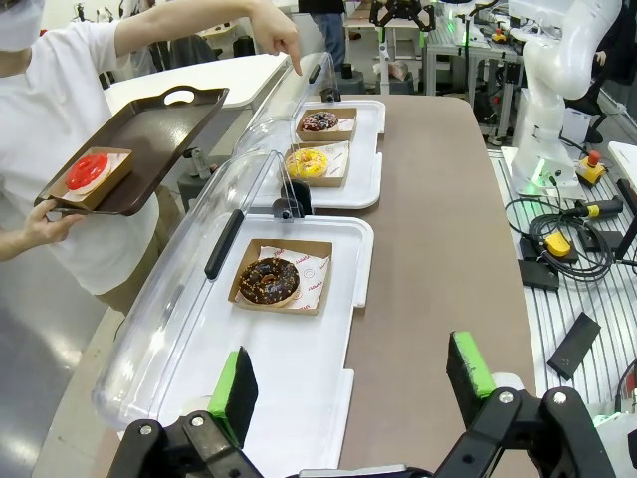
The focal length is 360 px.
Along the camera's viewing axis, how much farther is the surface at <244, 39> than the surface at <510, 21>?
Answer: about 1.12 m
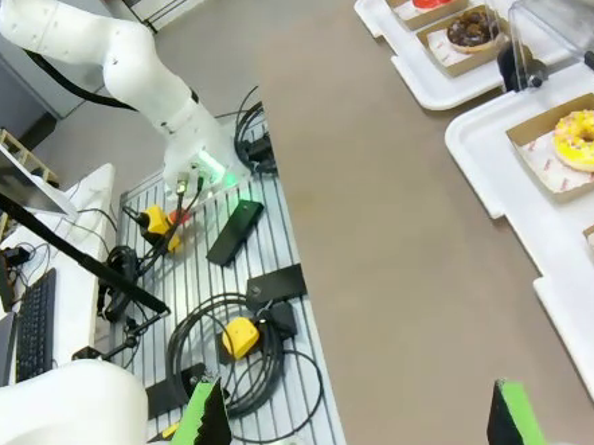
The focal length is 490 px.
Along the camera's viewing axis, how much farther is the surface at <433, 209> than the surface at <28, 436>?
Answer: about 0.28 m
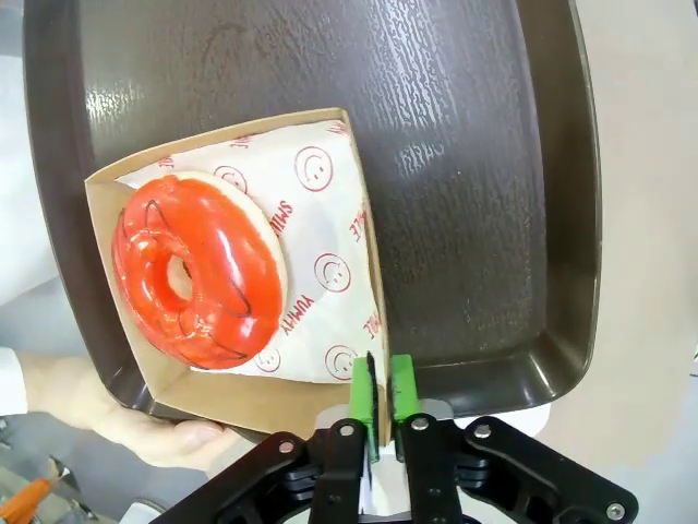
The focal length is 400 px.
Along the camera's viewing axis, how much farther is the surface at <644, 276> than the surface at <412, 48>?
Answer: about 0.22 m
